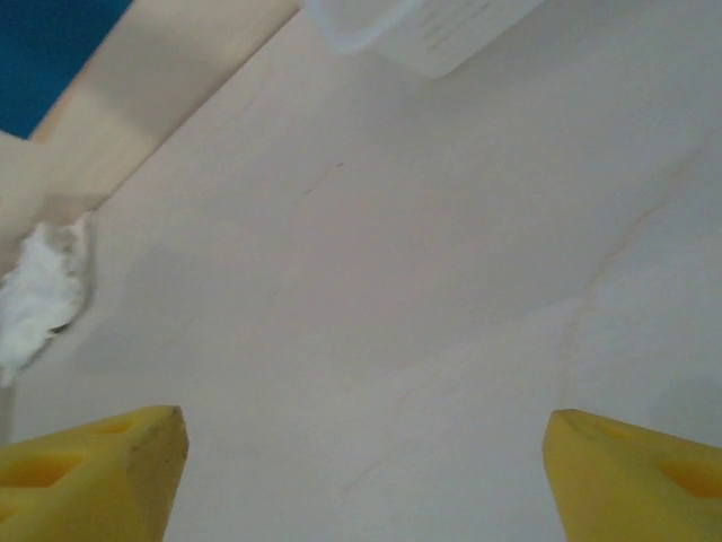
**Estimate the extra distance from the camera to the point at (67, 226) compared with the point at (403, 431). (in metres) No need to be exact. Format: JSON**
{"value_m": 0.40}

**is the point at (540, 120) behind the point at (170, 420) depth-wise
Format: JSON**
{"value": true}

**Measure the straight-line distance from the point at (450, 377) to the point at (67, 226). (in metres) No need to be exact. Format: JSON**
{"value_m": 0.68}

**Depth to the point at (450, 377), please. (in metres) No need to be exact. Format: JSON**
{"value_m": 0.29}

